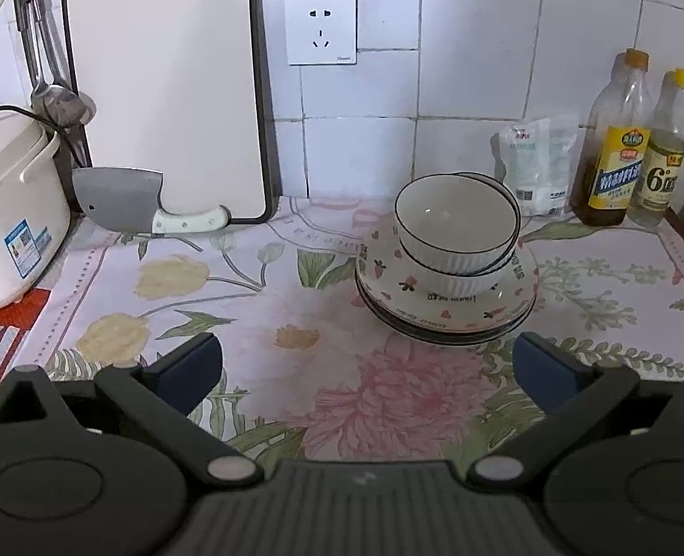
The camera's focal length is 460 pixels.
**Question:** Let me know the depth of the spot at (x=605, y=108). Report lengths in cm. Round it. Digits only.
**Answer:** 51

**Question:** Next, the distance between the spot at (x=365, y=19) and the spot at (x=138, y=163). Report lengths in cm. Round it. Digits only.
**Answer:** 36

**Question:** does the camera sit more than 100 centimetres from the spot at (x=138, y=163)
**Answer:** No.

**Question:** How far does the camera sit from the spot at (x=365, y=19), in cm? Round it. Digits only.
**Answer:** 48

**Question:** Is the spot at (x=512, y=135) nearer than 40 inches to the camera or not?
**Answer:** Yes.

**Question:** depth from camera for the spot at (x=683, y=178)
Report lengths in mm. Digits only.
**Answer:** 600

